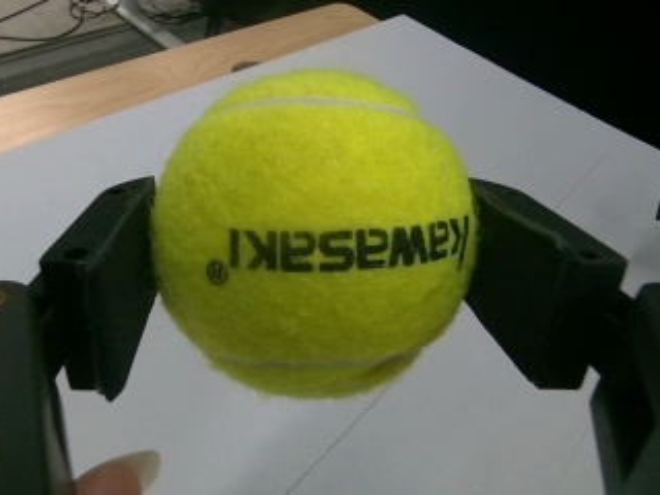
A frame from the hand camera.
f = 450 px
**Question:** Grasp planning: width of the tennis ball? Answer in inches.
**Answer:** 2.1

